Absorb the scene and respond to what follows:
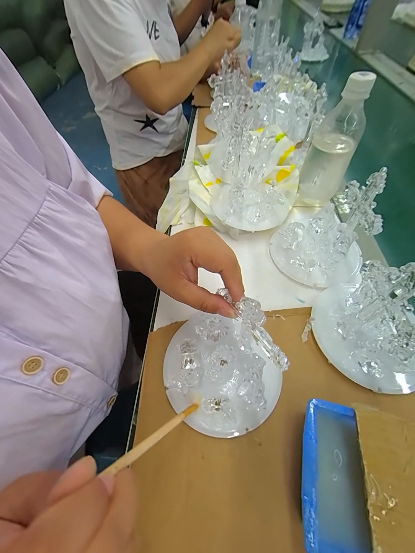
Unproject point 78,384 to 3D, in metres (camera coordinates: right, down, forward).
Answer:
(-0.117, 0.097, 0.195)

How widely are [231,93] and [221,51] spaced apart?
0.739 ft

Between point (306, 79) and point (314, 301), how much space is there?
0.54 m

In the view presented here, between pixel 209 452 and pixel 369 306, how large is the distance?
0.21 metres

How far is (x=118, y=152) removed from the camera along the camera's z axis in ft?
2.27

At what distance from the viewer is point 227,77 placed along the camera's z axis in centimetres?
53.6

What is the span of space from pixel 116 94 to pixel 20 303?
689 mm

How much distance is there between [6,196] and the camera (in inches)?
6.44

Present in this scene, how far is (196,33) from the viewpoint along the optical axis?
1.30m

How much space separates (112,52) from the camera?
477 mm

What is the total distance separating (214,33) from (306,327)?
2.650 ft

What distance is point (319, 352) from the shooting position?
0.826ft

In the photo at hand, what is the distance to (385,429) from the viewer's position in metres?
0.16

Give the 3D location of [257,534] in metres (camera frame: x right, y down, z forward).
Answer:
(0.041, 0.213, 0.178)

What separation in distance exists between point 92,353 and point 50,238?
11.3 cm

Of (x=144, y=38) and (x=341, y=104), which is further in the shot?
(x=144, y=38)

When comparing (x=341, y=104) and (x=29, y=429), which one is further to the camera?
(x=341, y=104)

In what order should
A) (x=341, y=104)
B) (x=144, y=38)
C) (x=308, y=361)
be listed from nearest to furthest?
(x=308, y=361) → (x=341, y=104) → (x=144, y=38)

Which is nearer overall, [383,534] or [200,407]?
[383,534]

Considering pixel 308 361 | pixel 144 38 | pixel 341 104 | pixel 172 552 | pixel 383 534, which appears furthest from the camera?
pixel 144 38

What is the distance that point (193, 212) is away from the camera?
15.52 inches

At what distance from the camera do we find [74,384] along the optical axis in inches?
7.54

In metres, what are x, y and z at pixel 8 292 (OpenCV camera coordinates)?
(-0.146, 0.012, 0.158)
